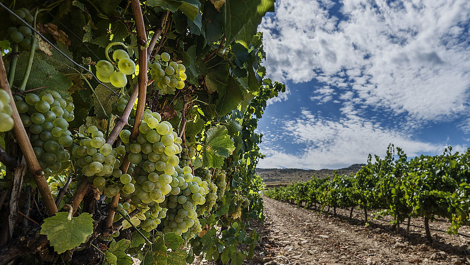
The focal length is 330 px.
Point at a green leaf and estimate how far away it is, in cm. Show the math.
Location: (67, 230)
Endpoints: (40, 233), (92, 226)
Size in pixels = sqrt((92 - 40)^2 + (233 - 226)^2) = 52 px
True size ≈ 8.5 cm
Depth = focal length * true size / size in pixels = 330 * 8.5 / 52 = 53.9 cm
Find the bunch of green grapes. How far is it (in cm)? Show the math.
Location: (47, 127)
Endpoints: (39, 94), (59, 172)
Size in pixels = sqrt((59 - 39)^2 + (172 - 94)^2) = 81 px
True size ≈ 13.6 cm
Depth = focal length * true size / size in pixels = 330 * 13.6 / 81 = 55.4 cm
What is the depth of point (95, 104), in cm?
78.9
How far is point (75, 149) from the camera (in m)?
0.578
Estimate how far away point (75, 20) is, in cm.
76.9
